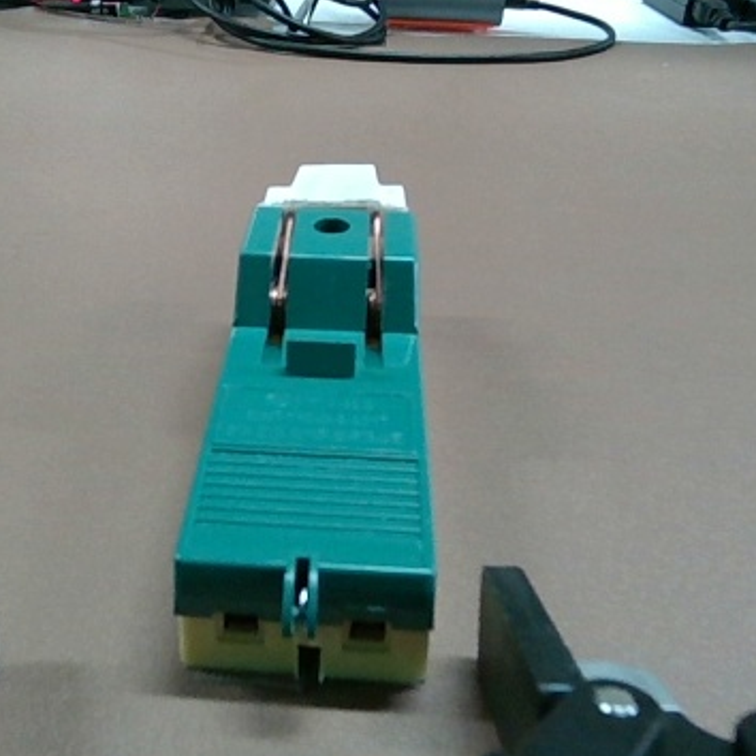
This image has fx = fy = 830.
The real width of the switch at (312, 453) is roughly 4.2cm.
